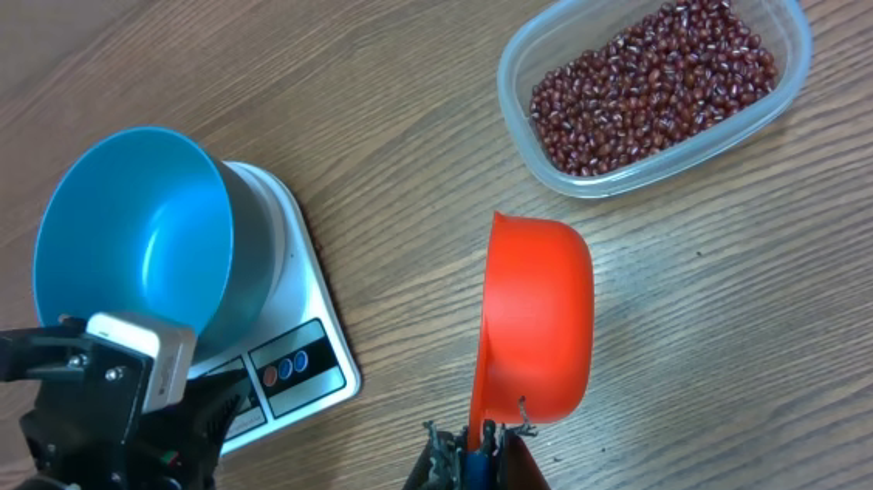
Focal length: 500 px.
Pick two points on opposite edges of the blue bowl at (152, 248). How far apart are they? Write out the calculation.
Real size ≈ 16.0 cm
Edge pixels: (46, 214), (273, 263)
Size in pixels = sqrt((273 - 46)^2 + (263 - 214)^2) = 232 px
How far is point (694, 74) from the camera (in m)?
0.292
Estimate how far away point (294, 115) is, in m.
0.422
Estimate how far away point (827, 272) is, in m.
0.301
